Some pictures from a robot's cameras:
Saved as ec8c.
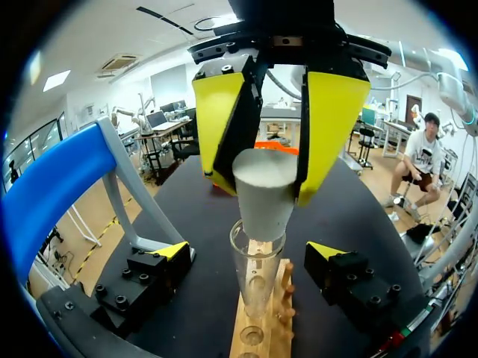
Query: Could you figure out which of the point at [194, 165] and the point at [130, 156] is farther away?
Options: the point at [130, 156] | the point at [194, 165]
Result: the point at [130, 156]
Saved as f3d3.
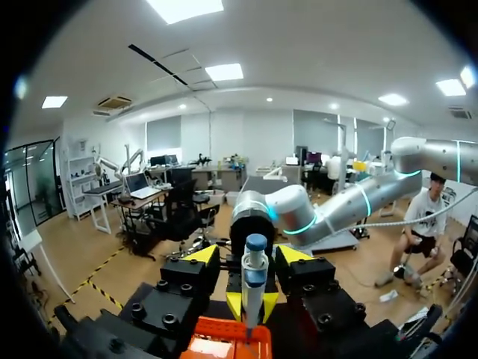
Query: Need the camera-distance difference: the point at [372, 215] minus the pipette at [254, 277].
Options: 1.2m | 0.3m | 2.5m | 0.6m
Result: 2.5m
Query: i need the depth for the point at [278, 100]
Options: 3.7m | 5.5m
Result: 3.7m
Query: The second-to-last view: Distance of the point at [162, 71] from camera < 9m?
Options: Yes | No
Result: Yes
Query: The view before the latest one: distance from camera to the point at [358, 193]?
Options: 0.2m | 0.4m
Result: 0.4m
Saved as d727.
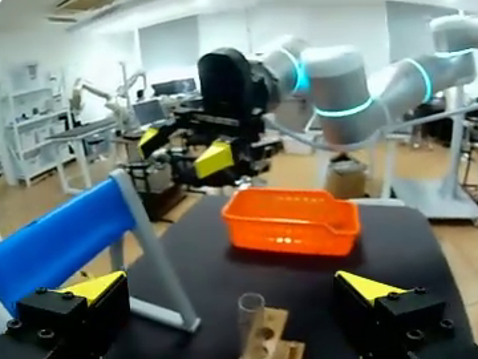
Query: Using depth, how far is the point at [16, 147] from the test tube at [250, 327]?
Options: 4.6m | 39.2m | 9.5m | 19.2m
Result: 4.6m
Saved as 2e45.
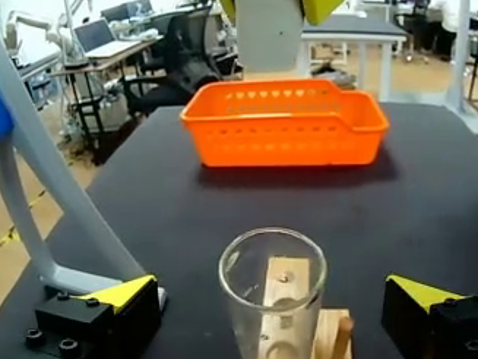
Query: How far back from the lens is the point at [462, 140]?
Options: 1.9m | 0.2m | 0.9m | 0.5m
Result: 0.5m
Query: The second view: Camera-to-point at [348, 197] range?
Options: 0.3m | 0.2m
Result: 0.3m
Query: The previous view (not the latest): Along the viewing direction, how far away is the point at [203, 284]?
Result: 0.5m.
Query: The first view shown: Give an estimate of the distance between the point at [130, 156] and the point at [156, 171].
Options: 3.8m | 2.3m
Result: 2.3m
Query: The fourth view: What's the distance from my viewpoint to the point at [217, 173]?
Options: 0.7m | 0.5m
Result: 0.5m
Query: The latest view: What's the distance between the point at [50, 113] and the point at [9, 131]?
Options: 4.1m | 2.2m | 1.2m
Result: 4.1m
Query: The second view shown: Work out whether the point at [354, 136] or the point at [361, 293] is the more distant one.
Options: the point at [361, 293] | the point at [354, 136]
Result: the point at [354, 136]
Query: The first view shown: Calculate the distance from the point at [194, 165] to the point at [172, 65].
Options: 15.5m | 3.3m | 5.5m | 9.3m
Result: 5.5m
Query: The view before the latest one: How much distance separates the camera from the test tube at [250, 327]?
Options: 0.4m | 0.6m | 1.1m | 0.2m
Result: 0.2m
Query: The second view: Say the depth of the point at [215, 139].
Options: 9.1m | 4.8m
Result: 4.8m
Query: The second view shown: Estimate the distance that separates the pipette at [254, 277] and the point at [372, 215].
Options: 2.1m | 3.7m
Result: 3.7m
